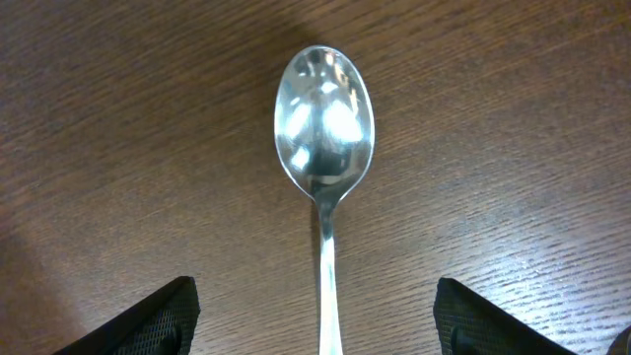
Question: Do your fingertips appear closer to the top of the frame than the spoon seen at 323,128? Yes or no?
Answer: No.

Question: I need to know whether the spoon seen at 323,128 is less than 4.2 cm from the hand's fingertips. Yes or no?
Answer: No.

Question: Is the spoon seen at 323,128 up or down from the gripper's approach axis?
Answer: Up.

